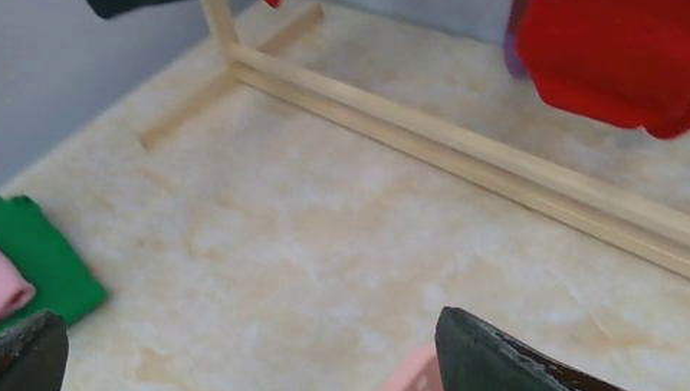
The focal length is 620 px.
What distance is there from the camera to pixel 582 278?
0.453 m

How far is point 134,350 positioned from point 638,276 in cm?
36.8

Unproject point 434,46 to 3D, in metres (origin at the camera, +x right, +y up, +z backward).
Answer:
(0.092, 0.156, -0.682)

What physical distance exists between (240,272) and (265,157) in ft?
0.459

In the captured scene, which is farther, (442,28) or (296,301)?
(442,28)

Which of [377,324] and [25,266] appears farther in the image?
[25,266]

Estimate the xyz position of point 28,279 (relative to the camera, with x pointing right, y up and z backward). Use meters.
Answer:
(-0.270, -0.071, -0.497)

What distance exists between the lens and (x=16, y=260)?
51.5 cm

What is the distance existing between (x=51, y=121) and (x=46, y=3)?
0.134 metres

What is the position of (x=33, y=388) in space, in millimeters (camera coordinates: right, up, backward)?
(-63, -39, -117)

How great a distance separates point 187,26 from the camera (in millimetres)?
806

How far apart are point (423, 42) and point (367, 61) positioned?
0.208 feet

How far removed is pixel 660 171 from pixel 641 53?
0.710 ft

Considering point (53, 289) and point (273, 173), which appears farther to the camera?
point (273, 173)

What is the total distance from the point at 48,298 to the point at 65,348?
1.277ft

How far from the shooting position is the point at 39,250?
520 mm

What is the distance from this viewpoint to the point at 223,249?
52.2 cm

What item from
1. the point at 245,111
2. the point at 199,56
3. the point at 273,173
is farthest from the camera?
the point at 199,56

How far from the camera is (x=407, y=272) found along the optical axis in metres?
0.477

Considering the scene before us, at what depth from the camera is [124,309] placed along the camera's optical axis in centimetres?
49.1

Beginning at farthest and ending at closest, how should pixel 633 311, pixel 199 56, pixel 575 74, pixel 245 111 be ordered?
pixel 199 56
pixel 245 111
pixel 633 311
pixel 575 74

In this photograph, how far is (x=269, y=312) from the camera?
1.536ft

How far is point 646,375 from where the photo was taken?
1.300ft
